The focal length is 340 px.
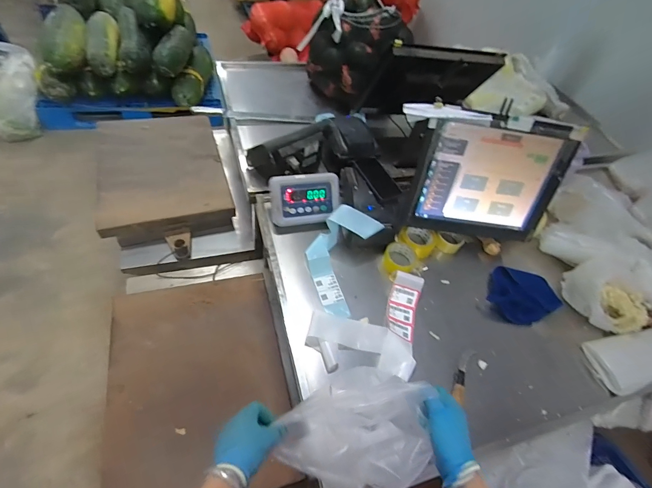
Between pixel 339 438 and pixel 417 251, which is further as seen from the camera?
pixel 417 251

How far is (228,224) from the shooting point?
1371 millimetres

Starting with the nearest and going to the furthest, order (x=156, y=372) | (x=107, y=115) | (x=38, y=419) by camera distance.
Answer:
(x=156, y=372) → (x=38, y=419) → (x=107, y=115)

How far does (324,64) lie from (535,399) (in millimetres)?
1303

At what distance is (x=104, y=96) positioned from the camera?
2128 millimetres

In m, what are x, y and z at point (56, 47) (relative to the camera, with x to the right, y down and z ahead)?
(-1.478, -1.079, 1.856)

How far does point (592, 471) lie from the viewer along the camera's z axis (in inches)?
33.61

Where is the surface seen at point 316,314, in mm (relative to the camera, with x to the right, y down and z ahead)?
(-24, 176, 845)

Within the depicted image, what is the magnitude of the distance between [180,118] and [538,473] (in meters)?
1.736

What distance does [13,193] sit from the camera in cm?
184.0

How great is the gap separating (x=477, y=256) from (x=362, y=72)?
771 millimetres

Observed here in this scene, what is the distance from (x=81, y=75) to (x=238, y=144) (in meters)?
1.513

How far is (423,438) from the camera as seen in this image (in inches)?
20.54

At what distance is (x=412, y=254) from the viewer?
97.0 centimetres

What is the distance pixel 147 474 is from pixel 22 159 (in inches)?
86.34

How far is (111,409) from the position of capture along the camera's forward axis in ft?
2.747

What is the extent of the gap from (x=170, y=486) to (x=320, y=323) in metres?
0.500

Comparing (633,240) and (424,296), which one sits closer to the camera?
(424,296)

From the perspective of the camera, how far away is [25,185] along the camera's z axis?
6.191 feet

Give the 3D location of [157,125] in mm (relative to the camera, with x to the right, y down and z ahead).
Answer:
(-721, -508, 1451)

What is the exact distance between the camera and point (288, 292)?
0.857 meters

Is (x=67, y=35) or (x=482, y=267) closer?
(x=482, y=267)

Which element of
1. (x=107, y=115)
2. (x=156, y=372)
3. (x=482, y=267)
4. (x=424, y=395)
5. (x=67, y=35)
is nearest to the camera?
(x=424, y=395)
